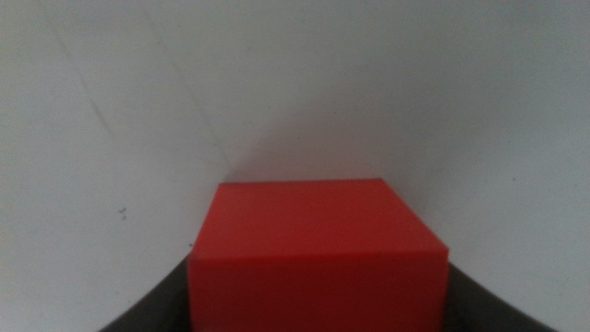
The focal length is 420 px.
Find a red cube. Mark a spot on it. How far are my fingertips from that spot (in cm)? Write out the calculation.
Where the fingertips would meet: at (308, 275), depth ~ 11.9 cm
Red cube: at (318, 257), depth ~ 8.9 cm
Forward = object depth - fingertip depth = 8.9 - 11.9 = -3.0 cm
Right of the fingertips ~ 0.1 cm
Down from the fingertips ~ -1.2 cm
Total distance = sqrt(forward**2 + right**2 + down**2) = sqrt((-3.0)**2 + 0.1**2 + (-1.2)**2) = 3.2 cm
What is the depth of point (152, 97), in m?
0.126
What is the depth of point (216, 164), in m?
0.132
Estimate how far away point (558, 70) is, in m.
0.134
